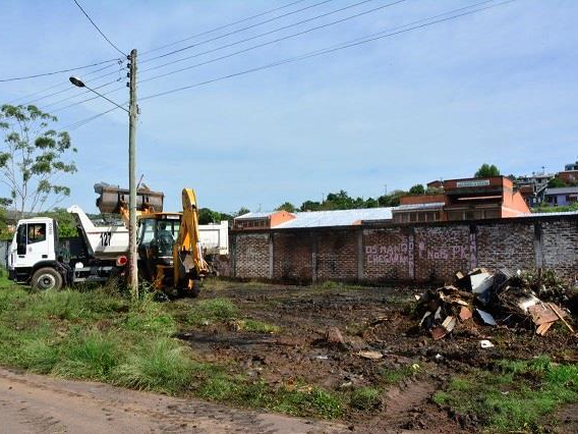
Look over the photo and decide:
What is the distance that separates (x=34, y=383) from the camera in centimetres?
816

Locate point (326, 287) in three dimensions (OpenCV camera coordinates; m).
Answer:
(1.60, 3.04, 24.07)

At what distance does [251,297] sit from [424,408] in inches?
520

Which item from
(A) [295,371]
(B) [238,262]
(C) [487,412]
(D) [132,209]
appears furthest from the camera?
(B) [238,262]

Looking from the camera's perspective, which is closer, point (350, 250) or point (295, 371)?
point (295, 371)

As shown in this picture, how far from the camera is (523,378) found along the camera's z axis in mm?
8006

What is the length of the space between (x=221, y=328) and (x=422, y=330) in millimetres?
4574

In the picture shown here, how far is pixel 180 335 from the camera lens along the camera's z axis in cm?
1215

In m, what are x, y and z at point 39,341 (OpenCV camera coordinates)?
(-4.40, 2.19, 9.92)

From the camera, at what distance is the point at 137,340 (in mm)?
10566

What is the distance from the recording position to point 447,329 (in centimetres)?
1112

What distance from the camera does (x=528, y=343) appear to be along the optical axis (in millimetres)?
10164

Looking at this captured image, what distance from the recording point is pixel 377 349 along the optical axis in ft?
33.0

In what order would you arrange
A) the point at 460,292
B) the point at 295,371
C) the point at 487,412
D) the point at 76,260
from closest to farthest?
the point at 487,412 → the point at 295,371 → the point at 460,292 → the point at 76,260

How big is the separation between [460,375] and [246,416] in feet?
11.9

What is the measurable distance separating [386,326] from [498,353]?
11.5 ft

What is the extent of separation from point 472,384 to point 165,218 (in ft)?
44.2

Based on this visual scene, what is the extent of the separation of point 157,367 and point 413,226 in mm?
16972

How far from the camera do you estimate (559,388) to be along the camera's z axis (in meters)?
7.39

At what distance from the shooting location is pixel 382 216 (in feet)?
159

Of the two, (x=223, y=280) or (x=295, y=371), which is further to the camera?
(x=223, y=280)

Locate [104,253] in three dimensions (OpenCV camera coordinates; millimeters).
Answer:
(-6962, 1364, 21229)

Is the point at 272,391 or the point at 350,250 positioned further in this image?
the point at 350,250
